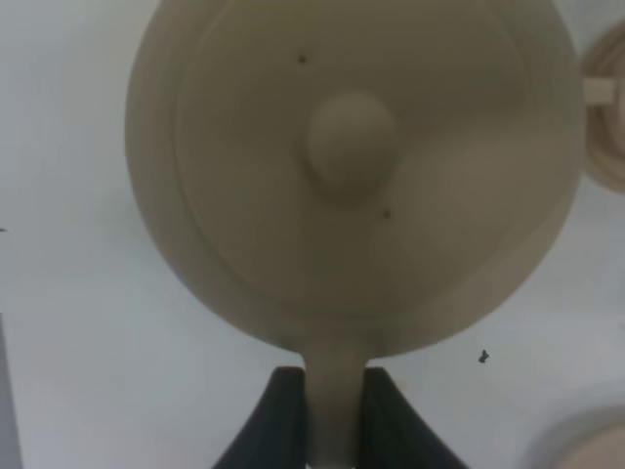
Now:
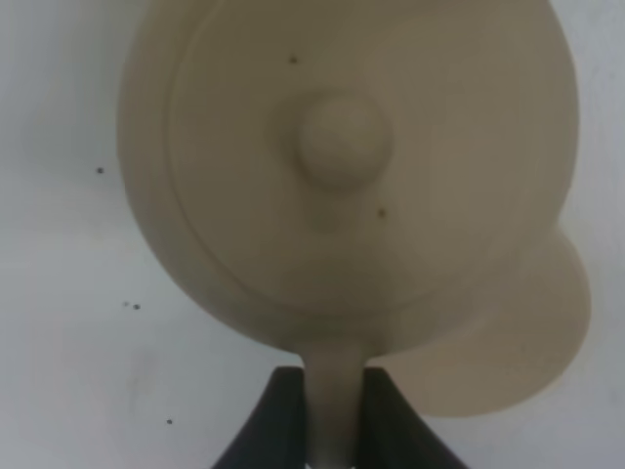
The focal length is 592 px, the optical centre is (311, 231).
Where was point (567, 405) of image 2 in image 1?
out of view
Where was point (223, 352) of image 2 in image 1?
out of view
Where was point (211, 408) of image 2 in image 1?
out of view
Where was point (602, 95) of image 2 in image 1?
out of view
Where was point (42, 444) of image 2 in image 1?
out of view
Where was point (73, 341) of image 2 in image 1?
out of view
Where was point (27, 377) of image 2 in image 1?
out of view
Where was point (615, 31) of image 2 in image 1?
out of view
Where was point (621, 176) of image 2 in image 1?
out of view
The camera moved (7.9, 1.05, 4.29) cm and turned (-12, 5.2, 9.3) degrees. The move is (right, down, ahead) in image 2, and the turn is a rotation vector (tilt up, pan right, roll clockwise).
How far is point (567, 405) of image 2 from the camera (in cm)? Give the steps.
Match in image 1: out of view, so can't triangulate
Depth: about 29.1 cm
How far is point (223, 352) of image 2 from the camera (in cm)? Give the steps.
Match in image 1: out of view, so can't triangulate
Depth: about 28.8 cm
